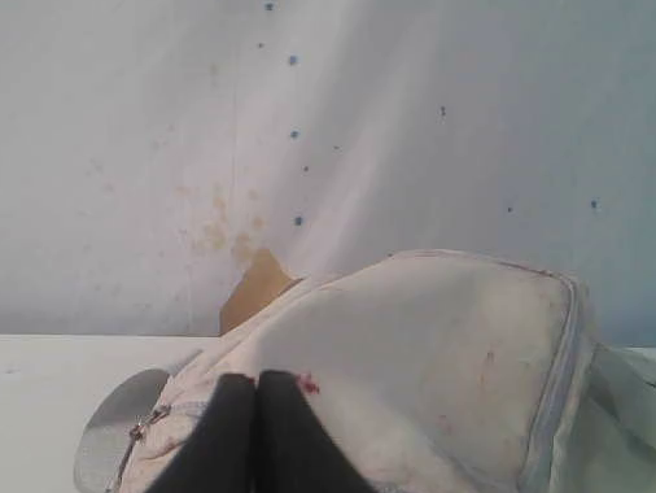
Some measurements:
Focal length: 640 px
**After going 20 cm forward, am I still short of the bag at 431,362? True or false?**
true

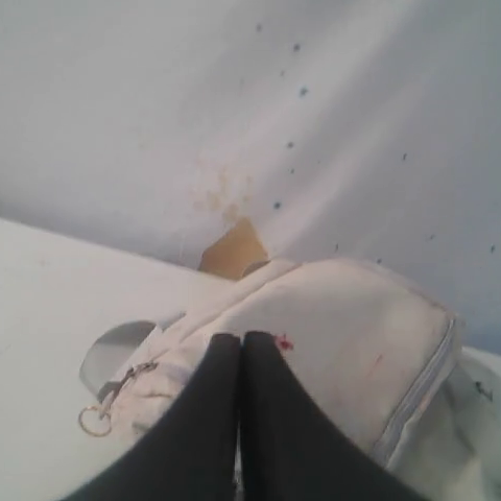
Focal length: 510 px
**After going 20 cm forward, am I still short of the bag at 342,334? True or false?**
true

